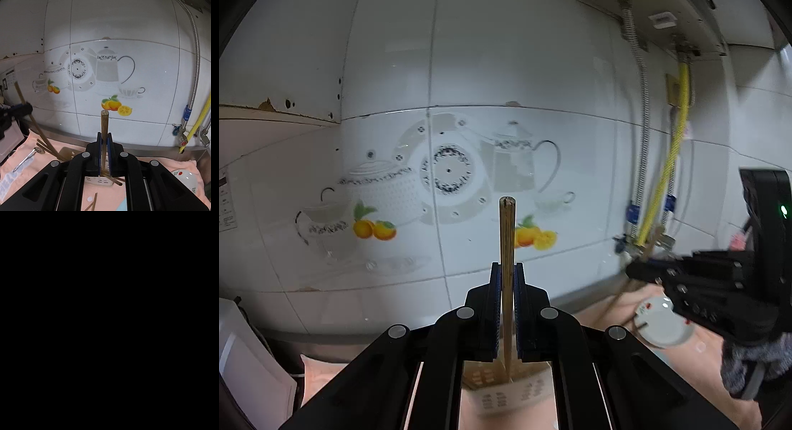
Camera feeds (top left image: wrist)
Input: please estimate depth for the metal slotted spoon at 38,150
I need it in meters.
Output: ~0.398 meters
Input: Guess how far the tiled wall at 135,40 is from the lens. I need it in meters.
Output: ~0.219 meters
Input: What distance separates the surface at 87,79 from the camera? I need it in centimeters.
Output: ~30.0 centimeters
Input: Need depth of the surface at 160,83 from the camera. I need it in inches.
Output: ~9.8 inches
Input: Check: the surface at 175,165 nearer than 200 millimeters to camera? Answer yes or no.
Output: no
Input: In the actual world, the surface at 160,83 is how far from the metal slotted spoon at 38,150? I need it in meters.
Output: ~0.602 meters
